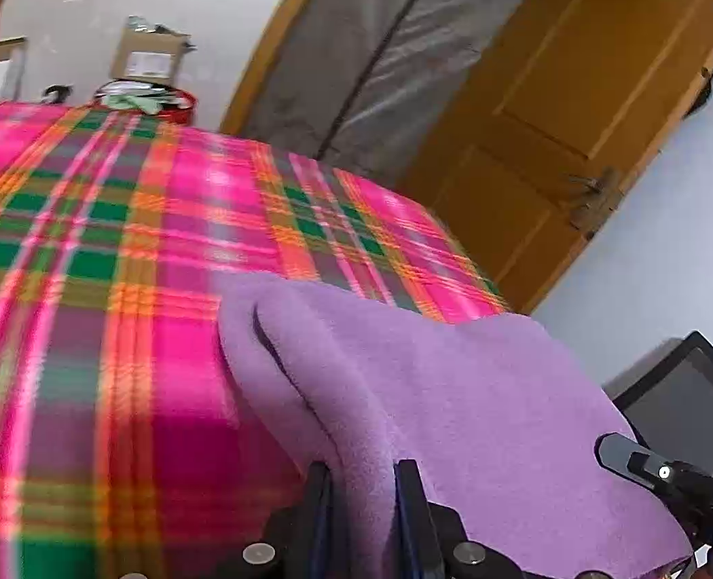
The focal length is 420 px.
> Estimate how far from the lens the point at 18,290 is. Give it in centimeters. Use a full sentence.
The point at 18,290 lies at roughly 19.2 centimeters from the camera.
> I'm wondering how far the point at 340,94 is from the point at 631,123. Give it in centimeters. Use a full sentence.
The direct distance between the point at 631,123 and the point at 340,94 works out to 113.1 centimeters.
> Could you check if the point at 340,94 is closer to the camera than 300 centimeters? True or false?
True.
